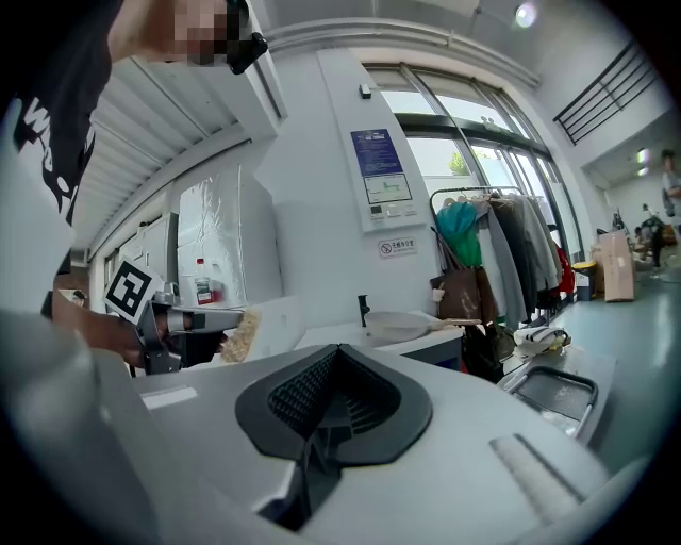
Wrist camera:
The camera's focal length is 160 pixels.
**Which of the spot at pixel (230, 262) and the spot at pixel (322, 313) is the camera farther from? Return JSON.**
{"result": "spot at pixel (322, 313)"}

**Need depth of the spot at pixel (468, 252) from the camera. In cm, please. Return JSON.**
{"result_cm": 85.0}

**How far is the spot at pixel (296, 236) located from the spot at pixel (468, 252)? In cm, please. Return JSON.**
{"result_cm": 111.0}

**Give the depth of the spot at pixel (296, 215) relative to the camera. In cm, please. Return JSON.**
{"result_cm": 102.7}

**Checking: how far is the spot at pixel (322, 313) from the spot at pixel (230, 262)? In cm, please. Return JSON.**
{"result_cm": 60.3}

